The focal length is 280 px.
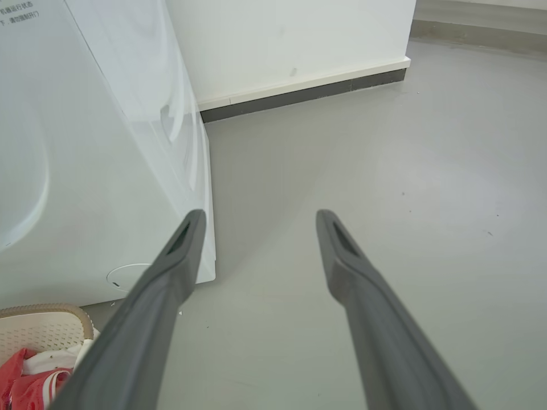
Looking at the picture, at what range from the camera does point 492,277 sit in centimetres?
53.3

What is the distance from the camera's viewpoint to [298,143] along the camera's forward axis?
82.1 cm

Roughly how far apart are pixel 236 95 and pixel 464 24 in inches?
37.55

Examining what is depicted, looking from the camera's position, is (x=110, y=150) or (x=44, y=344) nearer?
(x=110, y=150)

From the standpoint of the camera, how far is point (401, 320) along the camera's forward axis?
0.230ft

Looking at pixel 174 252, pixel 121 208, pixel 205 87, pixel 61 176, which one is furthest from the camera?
pixel 205 87

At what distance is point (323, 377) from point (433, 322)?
8.30 inches

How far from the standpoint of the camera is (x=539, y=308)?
0.489 meters

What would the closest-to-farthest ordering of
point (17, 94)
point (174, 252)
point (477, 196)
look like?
point (174, 252), point (17, 94), point (477, 196)

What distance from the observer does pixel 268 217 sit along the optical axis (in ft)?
2.157

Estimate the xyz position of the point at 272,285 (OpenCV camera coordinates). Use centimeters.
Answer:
(-0.3, 15.6, 55.1)

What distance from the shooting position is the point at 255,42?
2.609 feet

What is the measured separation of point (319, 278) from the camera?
1.813 feet

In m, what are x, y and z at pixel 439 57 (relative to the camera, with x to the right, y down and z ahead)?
(0.617, -0.554, 1.063)

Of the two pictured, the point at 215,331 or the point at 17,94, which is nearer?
the point at 17,94

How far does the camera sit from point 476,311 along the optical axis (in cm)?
49.7

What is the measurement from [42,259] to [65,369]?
198 mm

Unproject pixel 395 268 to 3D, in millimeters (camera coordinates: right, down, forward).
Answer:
(234, 122, 556)

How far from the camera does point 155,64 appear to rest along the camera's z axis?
407 mm

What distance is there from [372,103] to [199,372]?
2.871ft

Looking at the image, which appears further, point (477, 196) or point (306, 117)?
point (306, 117)

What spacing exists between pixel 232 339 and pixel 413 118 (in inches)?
30.46

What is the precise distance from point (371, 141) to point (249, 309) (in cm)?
56.2
